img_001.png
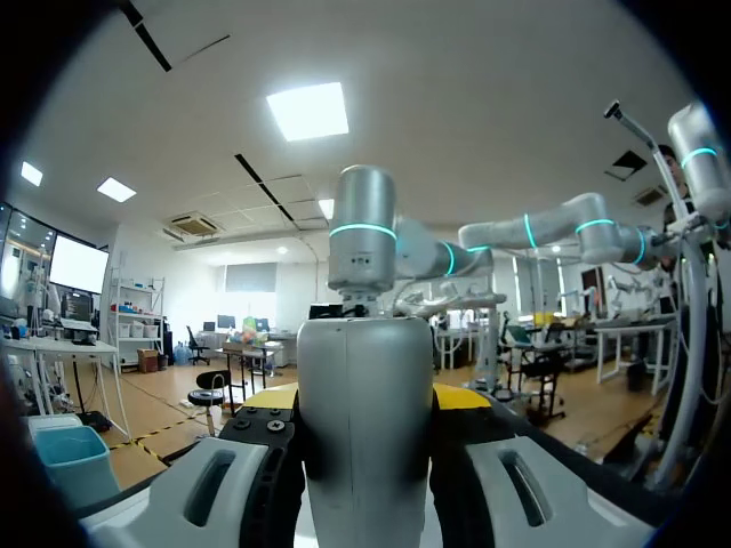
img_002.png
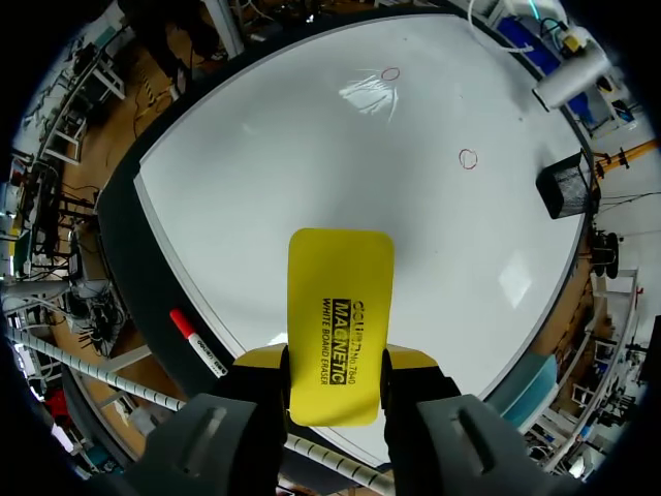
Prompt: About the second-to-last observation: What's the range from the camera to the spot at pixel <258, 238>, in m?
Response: around 4.04 m

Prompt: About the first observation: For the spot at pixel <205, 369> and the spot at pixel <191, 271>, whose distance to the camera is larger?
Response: the spot at pixel <191, 271>

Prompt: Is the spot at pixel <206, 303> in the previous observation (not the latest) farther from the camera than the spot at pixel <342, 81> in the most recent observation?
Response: yes

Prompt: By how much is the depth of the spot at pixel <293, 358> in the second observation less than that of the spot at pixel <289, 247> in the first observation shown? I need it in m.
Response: 4.49 m

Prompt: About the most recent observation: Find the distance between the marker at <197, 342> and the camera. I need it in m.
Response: around 0.19 m

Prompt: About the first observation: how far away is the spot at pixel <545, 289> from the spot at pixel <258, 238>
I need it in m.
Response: around 5.63 m

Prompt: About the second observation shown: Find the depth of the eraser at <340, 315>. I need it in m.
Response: around 0.09 m

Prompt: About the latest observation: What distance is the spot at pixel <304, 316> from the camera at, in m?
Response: around 0.09 m

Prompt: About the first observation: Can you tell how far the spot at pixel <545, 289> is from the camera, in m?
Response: around 3.94 m

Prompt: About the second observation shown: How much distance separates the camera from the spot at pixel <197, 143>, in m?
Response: around 0.21 m

